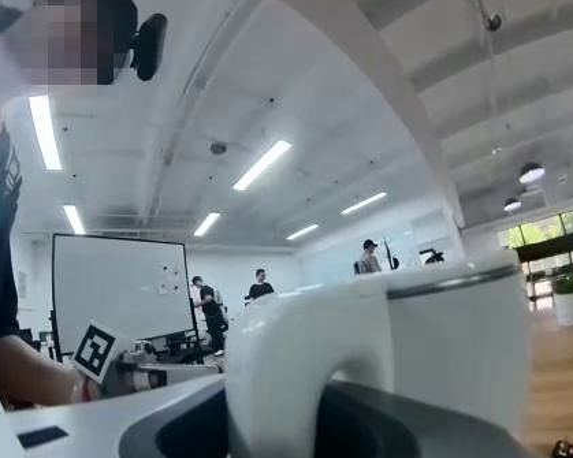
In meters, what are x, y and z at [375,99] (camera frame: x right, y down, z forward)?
(1.439, -2.169, 3.123)

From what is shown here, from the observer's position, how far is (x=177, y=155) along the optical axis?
122.28 inches

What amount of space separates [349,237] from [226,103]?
190.72 inches

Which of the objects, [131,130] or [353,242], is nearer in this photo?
[131,130]

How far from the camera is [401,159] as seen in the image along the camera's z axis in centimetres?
504.8

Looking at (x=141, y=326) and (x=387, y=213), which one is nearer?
(x=141, y=326)

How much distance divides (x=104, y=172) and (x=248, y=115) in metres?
2.63

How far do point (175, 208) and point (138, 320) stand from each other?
4.08 m

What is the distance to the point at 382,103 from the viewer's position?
126.32 inches

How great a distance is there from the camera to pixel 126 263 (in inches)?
59.43

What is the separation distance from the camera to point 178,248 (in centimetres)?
197.7

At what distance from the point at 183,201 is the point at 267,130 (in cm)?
271.5

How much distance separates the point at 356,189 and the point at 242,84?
4413mm

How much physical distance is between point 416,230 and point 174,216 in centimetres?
663.7

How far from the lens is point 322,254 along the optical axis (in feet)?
21.31

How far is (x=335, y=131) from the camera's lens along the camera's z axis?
3.80 m

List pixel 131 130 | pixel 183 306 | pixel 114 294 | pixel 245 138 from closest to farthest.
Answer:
1. pixel 114 294
2. pixel 183 306
3. pixel 131 130
4. pixel 245 138

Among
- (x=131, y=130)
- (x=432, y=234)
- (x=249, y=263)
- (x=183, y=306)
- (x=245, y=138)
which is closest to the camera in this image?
(x=183, y=306)

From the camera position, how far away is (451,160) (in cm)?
470.0

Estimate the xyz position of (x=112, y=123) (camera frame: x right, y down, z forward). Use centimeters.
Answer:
(-228.1, -154.8, 222.2)

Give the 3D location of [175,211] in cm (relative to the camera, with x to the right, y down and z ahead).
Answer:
(-289.0, -55.0, 508.5)

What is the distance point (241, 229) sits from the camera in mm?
6577

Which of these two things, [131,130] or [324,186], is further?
[324,186]
